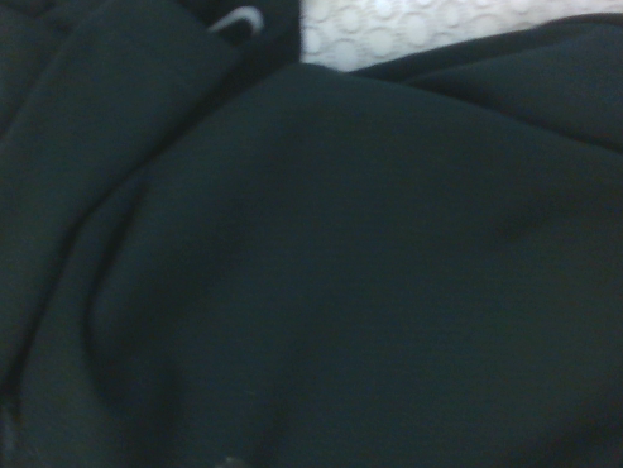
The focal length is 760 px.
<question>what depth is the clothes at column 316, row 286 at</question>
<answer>309 millimetres.</answer>
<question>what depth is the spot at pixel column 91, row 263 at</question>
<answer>303 millimetres.</answer>
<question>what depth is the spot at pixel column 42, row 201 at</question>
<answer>306 millimetres.</answer>
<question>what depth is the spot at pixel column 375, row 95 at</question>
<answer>335 millimetres.</answer>
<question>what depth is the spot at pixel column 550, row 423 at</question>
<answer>296 millimetres.</answer>
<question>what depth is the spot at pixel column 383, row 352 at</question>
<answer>300 millimetres.</answer>
